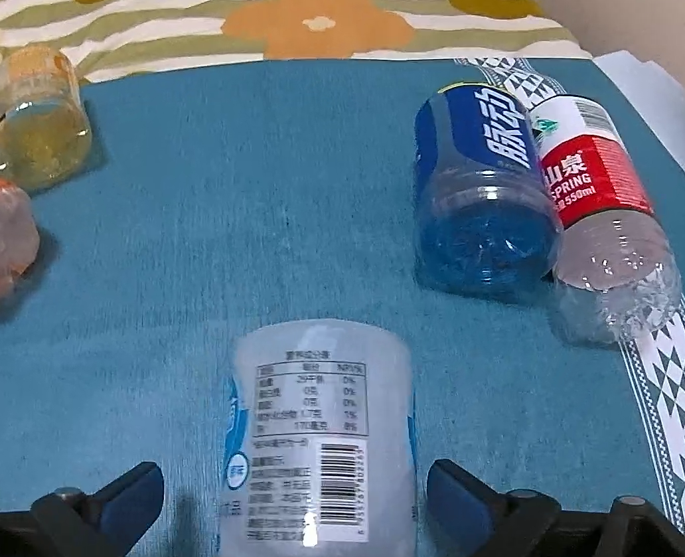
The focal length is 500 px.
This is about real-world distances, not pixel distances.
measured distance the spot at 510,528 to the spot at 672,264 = 178 mm
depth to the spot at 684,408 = 208 mm
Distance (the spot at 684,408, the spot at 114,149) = 349 mm
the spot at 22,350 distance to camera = 192 mm
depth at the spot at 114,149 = 268 mm
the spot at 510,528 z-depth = 82 mm
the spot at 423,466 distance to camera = 183 mm
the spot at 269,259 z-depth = 231 mm
